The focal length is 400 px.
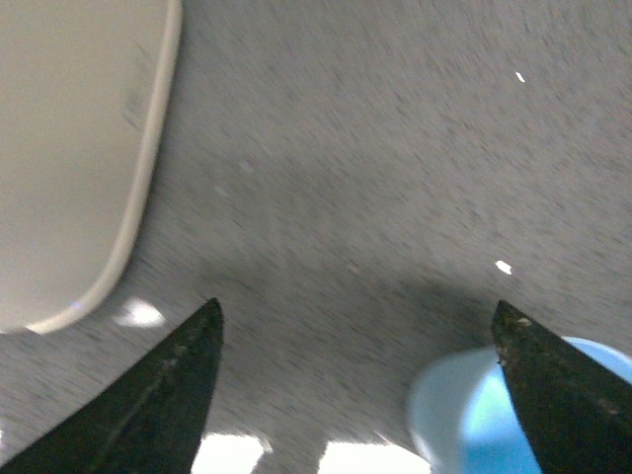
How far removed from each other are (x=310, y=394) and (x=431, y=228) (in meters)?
0.112

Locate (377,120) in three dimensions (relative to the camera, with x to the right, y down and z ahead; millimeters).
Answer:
(38, -74, 239)

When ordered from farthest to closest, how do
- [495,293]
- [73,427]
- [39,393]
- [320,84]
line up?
1. [320,84]
2. [495,293]
3. [39,393]
4. [73,427]

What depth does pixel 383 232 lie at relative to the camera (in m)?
0.222

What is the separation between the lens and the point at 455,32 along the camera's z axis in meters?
0.262

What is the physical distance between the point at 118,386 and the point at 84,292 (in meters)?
0.135

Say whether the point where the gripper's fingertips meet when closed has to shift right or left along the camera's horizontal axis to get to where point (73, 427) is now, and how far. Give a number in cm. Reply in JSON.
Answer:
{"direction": "left", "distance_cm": 4.8}

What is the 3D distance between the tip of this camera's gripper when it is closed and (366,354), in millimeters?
112

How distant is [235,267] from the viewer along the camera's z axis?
0.209 metres

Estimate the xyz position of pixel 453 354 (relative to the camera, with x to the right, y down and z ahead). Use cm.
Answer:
(7.3, 5.9, 20.9)

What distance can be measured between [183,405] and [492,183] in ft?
0.714

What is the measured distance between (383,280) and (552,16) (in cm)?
22.9

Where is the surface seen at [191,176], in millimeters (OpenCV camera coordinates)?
(-69, -37, 218)

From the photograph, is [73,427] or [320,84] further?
[320,84]

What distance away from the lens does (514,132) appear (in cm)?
24.8

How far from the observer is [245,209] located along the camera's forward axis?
217 millimetres

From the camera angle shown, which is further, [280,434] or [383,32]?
[383,32]

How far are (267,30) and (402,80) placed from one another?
9.1cm

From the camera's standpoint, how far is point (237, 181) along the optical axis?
221 millimetres

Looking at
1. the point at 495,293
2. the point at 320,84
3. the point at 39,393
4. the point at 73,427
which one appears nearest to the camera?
the point at 73,427

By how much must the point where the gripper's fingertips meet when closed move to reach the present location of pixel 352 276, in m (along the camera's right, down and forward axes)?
(0.010, 0.000, 0.113)

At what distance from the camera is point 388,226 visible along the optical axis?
0.224 metres

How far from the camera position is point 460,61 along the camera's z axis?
25.7 cm

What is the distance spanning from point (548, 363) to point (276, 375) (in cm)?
14.4

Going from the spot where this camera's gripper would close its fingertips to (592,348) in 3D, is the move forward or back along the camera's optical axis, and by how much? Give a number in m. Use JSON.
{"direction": "forward", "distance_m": 0.033}

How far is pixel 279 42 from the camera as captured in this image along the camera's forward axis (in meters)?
0.245
